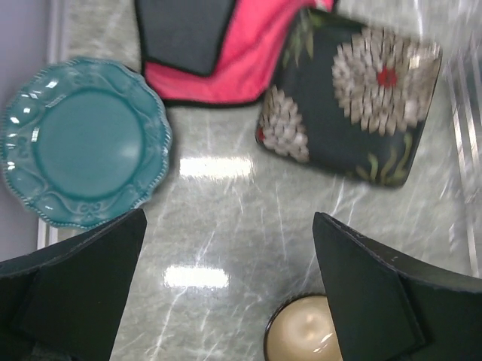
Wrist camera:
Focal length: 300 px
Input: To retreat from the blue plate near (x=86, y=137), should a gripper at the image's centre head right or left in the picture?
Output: right
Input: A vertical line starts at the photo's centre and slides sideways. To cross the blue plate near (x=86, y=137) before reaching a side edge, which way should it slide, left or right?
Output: left
